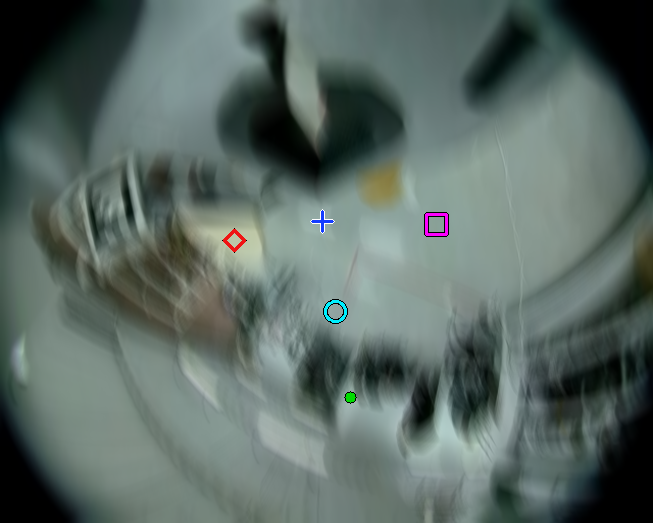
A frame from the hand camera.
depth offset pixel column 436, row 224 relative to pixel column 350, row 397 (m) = -2.86
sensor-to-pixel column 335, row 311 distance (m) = 2.87
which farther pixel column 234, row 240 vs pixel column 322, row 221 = pixel column 322, row 221
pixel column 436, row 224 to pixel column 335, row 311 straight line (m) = 2.38
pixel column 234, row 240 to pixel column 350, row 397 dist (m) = 5.34
